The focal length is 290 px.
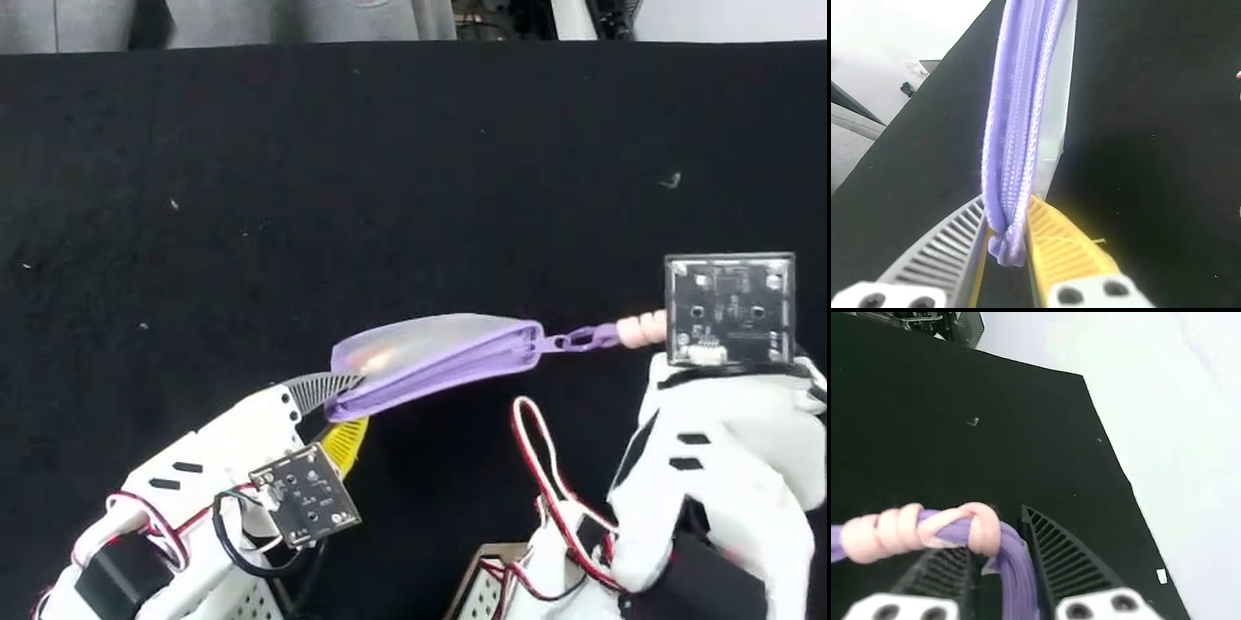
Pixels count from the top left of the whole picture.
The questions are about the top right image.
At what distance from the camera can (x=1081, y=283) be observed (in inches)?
3.04

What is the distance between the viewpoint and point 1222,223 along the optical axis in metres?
0.209

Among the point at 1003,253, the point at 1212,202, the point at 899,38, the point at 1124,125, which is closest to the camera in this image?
the point at 1003,253

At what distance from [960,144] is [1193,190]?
0.269 metres

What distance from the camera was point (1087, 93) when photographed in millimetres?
330

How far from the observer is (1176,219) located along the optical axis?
0.733ft

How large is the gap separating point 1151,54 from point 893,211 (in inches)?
14.06

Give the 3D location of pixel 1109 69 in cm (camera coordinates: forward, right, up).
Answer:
(33.5, 9.2, 9.2)

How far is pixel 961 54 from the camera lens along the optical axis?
0.491m

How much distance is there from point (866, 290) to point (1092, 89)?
0.300 meters

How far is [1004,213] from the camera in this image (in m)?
0.112

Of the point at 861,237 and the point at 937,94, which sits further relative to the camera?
the point at 937,94

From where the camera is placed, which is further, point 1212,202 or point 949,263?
point 1212,202

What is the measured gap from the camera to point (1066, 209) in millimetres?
267

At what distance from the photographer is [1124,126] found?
0.286m

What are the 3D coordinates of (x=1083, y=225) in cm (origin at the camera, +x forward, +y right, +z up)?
(25.2, 4.7, -6.5)

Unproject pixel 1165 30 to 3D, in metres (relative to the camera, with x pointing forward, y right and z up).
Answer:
(0.327, 0.153, 0.134)

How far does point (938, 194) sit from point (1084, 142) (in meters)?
0.184

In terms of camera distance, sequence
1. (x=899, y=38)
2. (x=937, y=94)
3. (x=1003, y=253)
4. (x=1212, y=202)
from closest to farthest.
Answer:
(x=1003, y=253) < (x=1212, y=202) < (x=937, y=94) < (x=899, y=38)

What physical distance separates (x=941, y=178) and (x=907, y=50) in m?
1.058

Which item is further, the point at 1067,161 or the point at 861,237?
the point at 861,237

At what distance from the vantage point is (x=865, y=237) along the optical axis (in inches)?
14.39

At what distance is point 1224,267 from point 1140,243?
0.180 feet
